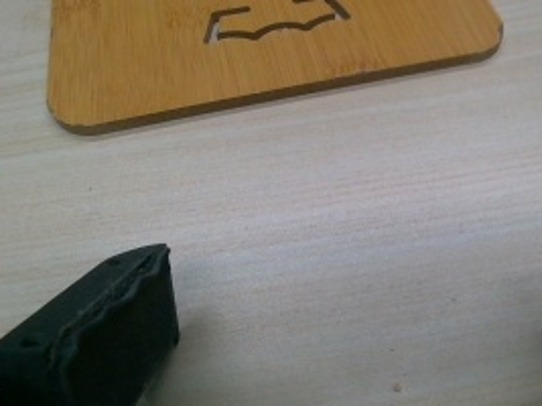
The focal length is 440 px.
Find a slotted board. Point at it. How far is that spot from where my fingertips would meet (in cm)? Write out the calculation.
Where the fingertips would meet: at (374, 273), depth ≈ 11.4 cm
Slotted board: at (155, 59), depth ≈ 13.6 cm
Forward = object depth - fingertip depth = 13.6 - 11.4 = 2.2 cm
Right of the fingertips ≈ -6.6 cm
Down from the fingertips ≈ -6.5 cm
Distance = √(forward² + right² + down²) = √(2.2² + (-6.6)² + (-6.5)²) = 9.5 cm
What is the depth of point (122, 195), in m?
0.12
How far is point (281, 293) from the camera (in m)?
0.10
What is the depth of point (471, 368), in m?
0.10
